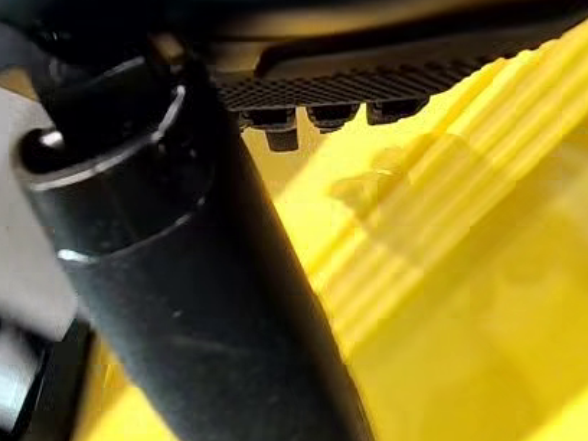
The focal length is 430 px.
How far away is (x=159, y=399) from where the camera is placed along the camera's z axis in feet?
0.21

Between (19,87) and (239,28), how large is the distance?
0.099ft

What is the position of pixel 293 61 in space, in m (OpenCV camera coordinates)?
(0.000, -0.023, 0.062)

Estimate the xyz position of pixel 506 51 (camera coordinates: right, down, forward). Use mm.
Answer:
(31, -25, 64)

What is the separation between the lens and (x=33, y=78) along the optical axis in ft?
0.17

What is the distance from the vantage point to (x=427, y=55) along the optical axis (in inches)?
2.44

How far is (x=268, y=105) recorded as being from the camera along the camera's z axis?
79mm

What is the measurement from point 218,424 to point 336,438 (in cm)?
2.1

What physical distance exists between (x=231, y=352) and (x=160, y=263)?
0.02 meters

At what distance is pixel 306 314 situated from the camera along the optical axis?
66mm

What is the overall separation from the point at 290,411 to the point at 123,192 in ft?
0.14

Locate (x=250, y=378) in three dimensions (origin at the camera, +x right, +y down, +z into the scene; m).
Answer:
(-0.006, 0.023, 0.063)

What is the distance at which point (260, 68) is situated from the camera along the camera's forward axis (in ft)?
0.21

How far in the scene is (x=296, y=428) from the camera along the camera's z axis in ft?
0.23

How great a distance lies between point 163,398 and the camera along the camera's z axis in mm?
63

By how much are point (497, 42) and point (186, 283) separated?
5.3cm

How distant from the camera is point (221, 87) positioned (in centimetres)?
7.0

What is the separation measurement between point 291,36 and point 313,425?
0.190ft
